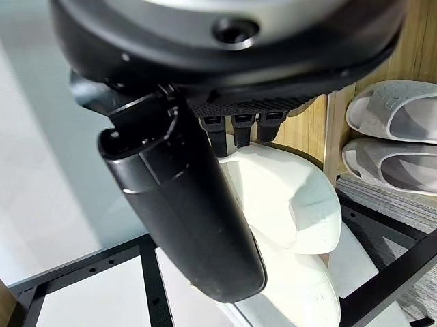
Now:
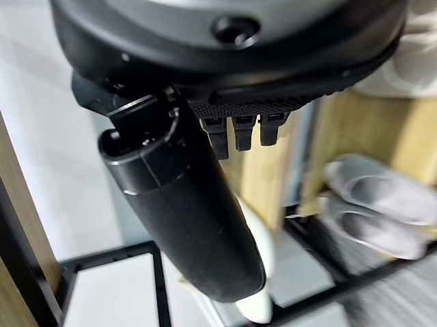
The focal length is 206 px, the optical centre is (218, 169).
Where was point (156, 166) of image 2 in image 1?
on the gripper
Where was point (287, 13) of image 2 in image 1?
on the gripper
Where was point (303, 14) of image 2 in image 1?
on the gripper
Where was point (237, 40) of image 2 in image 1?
moved
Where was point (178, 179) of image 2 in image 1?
on the gripper
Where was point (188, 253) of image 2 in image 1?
on the gripper
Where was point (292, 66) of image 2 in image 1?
on the gripper
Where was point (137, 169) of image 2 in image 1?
on the gripper
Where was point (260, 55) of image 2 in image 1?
on the gripper
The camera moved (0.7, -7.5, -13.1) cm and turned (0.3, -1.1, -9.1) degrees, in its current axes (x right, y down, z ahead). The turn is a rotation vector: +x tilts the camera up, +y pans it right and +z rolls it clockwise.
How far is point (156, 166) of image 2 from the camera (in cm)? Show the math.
Match in image 1: it moves with the camera, so can't triangulate
Depth ≈ 5.6 cm
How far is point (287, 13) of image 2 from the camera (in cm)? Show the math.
Match in image 1: it moves with the camera, so can't triangulate
Depth ≈ 4.2 cm
